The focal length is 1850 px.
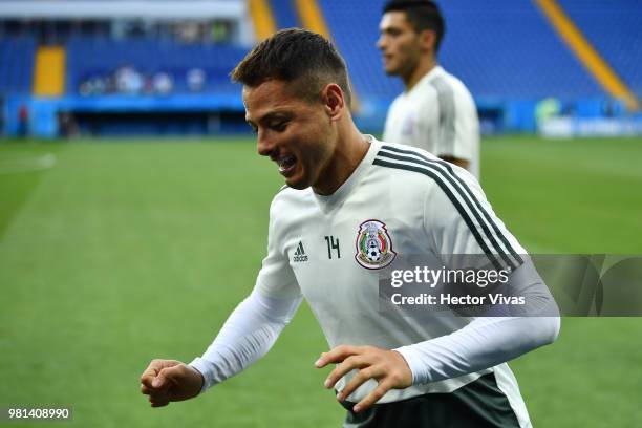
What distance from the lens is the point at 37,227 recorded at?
25.5 metres

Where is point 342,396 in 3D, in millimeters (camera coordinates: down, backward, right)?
(429, -4363, 51)

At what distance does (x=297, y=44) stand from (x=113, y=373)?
730cm

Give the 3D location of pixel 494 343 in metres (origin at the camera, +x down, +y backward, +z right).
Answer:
(0.31, -4.41, 0.41)

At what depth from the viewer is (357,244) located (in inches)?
202

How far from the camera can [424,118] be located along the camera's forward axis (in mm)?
11133

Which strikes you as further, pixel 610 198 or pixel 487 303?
pixel 610 198

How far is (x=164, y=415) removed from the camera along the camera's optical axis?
418 inches

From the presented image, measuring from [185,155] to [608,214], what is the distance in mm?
27651

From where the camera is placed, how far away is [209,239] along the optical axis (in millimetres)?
23141

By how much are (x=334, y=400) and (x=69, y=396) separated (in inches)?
62.2

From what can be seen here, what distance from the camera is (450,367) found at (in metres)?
4.38

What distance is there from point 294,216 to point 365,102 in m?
71.2

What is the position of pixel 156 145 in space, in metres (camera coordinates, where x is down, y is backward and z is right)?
(-2.40, -64.75, -5.74)

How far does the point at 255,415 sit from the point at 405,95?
242 centimetres

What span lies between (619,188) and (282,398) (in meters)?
23.2

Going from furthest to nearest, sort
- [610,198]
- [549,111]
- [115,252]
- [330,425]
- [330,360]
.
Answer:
[549,111] > [610,198] > [115,252] > [330,425] > [330,360]

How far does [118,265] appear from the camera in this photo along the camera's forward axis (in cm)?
1984

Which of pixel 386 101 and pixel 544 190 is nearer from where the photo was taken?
pixel 544 190

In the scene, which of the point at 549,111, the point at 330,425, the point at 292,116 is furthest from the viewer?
the point at 549,111

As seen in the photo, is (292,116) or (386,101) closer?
(292,116)

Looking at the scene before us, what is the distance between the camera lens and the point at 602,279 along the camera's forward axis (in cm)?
550

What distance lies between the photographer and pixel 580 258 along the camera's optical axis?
17.4 feet
